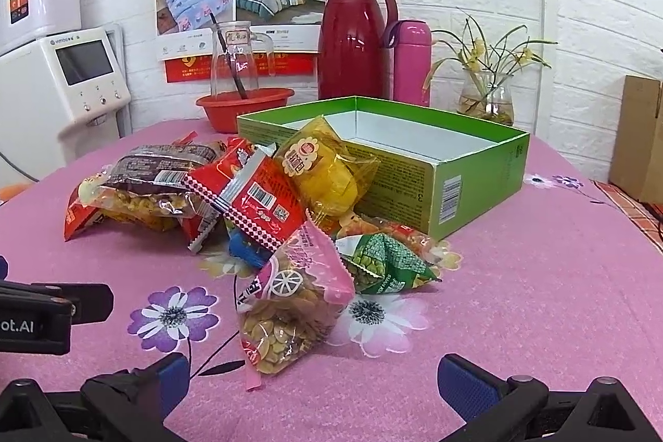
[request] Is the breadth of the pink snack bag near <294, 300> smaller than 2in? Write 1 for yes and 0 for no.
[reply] 0
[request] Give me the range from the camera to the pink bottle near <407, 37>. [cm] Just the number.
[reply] 53.7
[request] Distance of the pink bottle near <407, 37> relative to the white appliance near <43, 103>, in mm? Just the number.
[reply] 743
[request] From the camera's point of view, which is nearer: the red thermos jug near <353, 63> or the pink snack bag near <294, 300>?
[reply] pink snack bag
